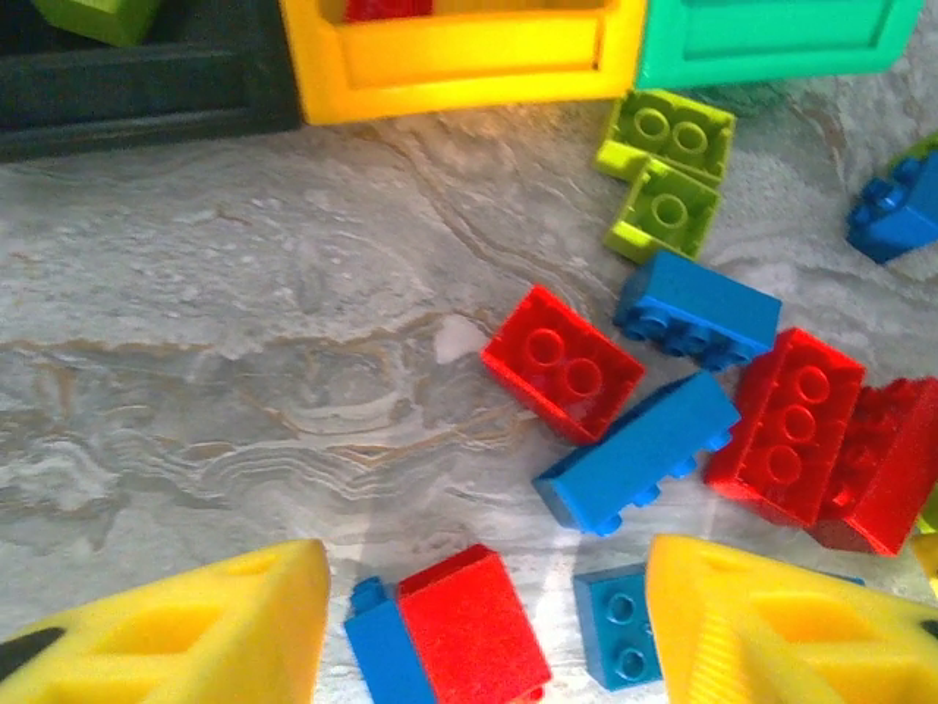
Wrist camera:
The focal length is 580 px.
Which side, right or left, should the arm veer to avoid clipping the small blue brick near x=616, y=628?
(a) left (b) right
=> (a) left
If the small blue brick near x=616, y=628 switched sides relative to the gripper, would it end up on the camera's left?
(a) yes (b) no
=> (a) yes
